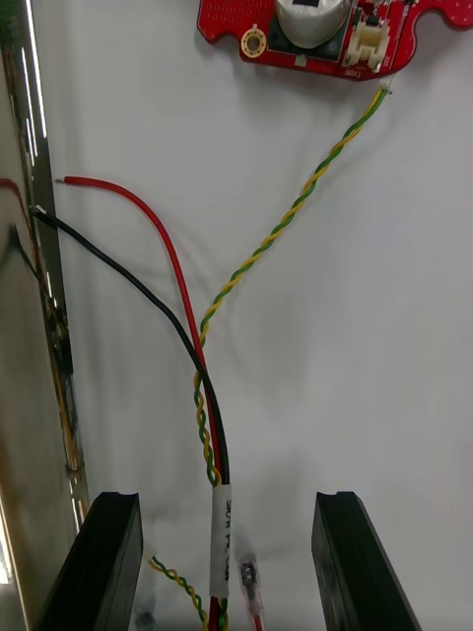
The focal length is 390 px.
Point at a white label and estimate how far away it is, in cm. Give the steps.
Pixel: (222, 498)
Opposite edges: (219, 597), (222, 485)
Apparent span = √((222 − 219)² + (597 − 485)²) = 112 px
Actual span ≈ 2.5 cm
Depth = focal length × actual span ÷ apparent span = 390 × 2.5 ÷ 112 = 8.7 cm
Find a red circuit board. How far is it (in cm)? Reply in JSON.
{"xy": [214, 21], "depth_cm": 9.2}
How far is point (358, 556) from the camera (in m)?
0.080
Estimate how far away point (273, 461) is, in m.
0.133
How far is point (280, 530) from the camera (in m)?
0.142
